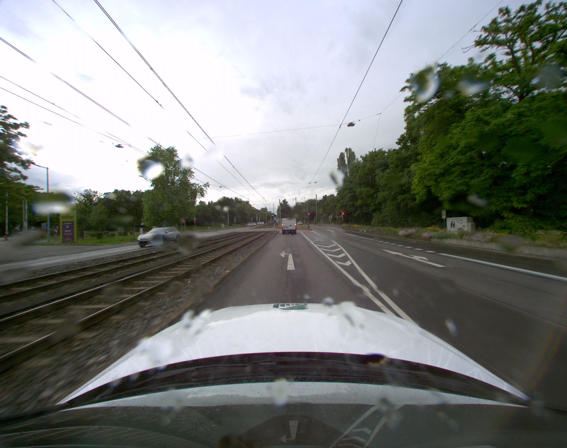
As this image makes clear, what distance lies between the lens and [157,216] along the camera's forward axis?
1461 inches

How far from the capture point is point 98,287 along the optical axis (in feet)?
18.3

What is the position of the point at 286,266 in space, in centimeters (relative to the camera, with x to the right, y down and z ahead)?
(-5, 154, 749)

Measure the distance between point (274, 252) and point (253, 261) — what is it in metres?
2.86

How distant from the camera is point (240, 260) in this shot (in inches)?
318

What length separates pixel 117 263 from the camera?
10.1 meters

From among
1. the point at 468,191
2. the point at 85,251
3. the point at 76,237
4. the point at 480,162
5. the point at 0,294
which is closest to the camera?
the point at 0,294

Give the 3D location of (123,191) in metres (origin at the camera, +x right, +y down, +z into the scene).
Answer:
(-54.38, -10.18, 70.16)

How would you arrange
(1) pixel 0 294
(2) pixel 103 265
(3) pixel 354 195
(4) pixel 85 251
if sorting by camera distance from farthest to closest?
(3) pixel 354 195 → (4) pixel 85 251 → (2) pixel 103 265 → (1) pixel 0 294

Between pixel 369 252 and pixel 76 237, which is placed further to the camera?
pixel 76 237

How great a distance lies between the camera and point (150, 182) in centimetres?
4073

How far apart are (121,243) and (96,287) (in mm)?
22765

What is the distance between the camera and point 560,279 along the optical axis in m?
5.34

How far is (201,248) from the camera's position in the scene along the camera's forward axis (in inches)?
629

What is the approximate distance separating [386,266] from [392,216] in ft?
76.8

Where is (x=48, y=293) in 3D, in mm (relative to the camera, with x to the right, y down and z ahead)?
(-6227, 1816, 5526)

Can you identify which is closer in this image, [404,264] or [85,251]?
[404,264]

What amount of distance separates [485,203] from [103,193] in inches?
3511

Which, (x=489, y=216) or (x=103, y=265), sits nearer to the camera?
(x=103, y=265)

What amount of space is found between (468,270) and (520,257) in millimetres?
4111

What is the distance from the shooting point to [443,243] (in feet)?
42.3

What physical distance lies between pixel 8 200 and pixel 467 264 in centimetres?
2823

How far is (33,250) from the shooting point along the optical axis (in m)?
17.6
